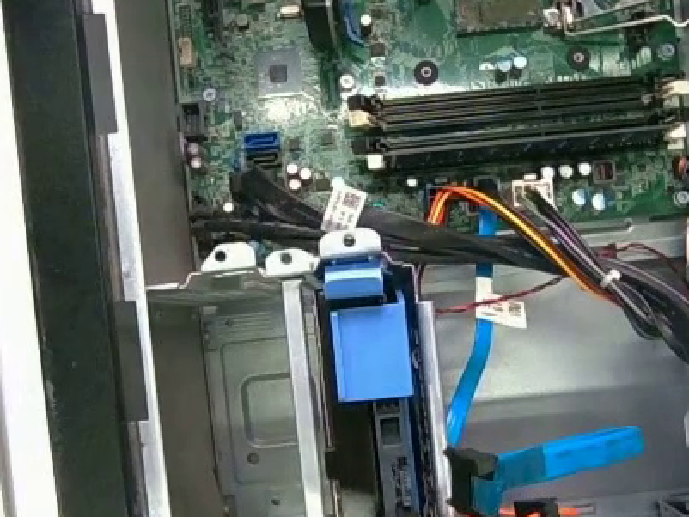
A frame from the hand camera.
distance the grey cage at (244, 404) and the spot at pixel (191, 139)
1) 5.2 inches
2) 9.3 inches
1) 5.2 inches
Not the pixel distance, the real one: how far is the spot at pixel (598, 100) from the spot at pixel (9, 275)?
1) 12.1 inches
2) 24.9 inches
1) 12.1 inches
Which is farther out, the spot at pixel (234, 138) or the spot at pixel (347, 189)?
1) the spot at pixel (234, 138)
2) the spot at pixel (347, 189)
1) the spot at pixel (234, 138)
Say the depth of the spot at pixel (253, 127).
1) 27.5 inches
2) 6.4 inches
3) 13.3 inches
3) 13.3 inches
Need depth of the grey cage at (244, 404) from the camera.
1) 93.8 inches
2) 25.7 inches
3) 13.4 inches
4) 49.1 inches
3) 13.4 inches
